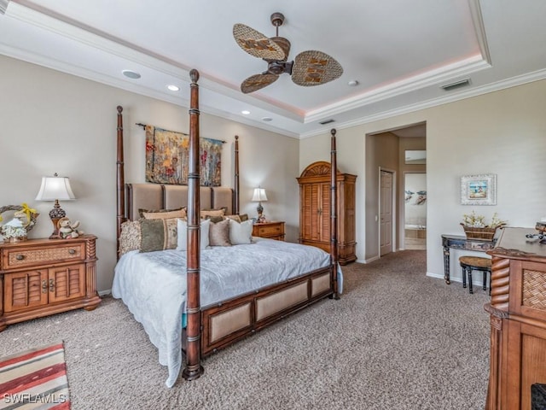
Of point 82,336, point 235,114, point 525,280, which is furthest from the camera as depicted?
point 235,114

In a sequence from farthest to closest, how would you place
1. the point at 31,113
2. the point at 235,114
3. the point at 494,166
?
the point at 235,114 > the point at 494,166 > the point at 31,113

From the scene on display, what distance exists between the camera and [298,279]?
2.90m

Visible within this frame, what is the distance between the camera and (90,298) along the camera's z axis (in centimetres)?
307

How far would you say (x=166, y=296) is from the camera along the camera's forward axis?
2.06m

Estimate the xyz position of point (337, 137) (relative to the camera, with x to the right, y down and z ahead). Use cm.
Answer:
(145, -151, 586)

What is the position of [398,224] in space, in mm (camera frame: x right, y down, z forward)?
(3432, 524, 7098)

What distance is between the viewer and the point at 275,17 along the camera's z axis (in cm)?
260

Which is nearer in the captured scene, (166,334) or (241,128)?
(166,334)

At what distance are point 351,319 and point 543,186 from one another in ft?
10.5

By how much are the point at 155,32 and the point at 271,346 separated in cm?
348

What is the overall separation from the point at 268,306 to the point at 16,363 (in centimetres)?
209

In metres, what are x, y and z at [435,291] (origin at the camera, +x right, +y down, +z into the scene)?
(2.33, 1.24, 3.73)

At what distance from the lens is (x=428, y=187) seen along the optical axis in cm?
454

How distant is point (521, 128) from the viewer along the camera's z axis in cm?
364

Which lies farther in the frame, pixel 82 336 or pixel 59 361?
pixel 82 336

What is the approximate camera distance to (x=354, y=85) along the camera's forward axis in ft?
13.8

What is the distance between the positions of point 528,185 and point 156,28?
5114 mm

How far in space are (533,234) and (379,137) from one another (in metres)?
4.71

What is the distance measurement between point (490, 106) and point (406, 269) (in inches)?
118

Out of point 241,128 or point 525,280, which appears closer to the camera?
point 525,280

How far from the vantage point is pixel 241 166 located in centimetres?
527

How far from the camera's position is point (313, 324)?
9.04 ft
